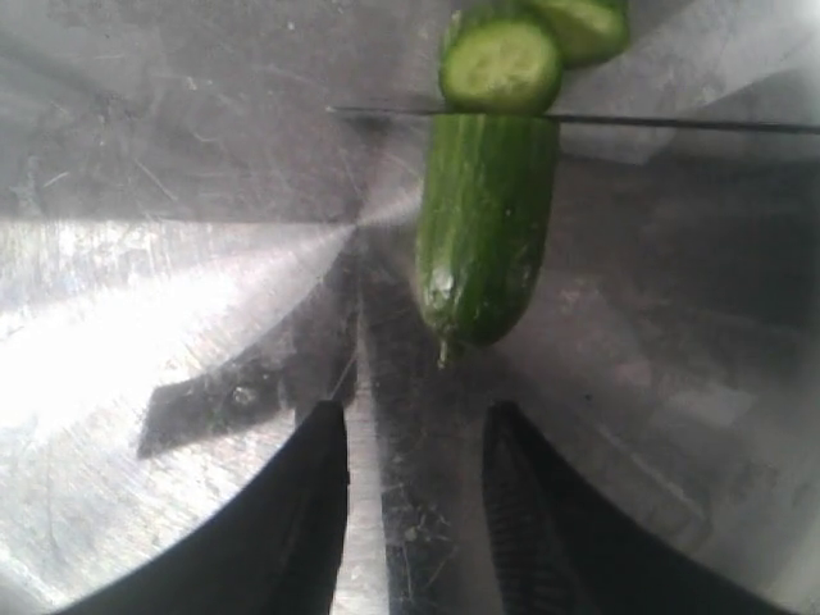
From the tips of the fingers, how far forward along the approach axis is the knife at <349, 112>? 3.7 cm
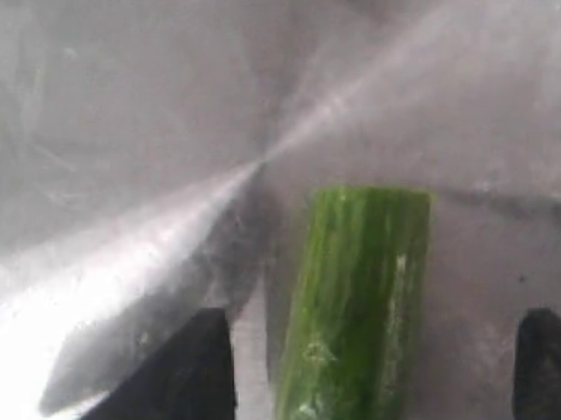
From the tips of the fingers, how far forward along the approach axis is the silver plate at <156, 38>? 5.6 cm
